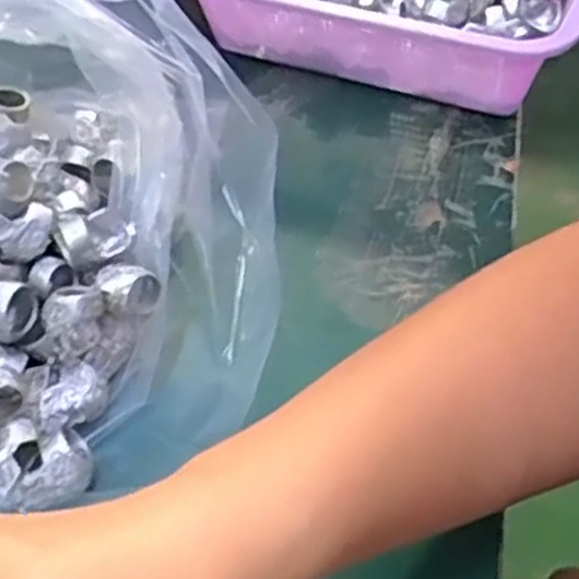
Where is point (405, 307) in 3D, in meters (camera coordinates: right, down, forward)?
(0.060, 0.009, 0.427)

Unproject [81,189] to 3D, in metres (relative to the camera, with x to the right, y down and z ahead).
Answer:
(-0.107, -0.052, 0.425)

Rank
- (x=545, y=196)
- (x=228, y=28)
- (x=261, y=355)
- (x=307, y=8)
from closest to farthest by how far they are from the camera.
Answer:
(x=261, y=355), (x=307, y=8), (x=228, y=28), (x=545, y=196)

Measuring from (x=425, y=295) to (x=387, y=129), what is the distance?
13.4cm

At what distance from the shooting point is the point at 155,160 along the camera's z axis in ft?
1.34

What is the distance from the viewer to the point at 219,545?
0.711 feet

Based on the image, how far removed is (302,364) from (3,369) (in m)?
0.14

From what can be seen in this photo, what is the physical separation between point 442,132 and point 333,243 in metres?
0.12

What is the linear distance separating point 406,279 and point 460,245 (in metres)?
0.04

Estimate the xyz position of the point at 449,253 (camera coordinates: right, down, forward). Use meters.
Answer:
(0.086, -0.019, 0.444)

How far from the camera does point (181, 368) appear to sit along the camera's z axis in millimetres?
413

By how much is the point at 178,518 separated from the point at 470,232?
0.28 metres

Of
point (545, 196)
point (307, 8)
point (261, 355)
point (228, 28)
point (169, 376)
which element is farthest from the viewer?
point (545, 196)

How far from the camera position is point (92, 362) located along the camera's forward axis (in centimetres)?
38.7

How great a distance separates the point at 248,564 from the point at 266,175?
21.5 cm

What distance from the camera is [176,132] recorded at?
398mm

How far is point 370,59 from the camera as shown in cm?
50.4

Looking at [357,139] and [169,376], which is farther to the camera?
[357,139]

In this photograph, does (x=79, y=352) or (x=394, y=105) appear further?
(x=394, y=105)

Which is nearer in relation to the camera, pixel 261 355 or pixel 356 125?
pixel 261 355

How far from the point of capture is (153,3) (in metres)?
0.38

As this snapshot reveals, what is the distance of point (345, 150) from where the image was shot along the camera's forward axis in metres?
0.50

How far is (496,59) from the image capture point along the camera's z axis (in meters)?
0.46
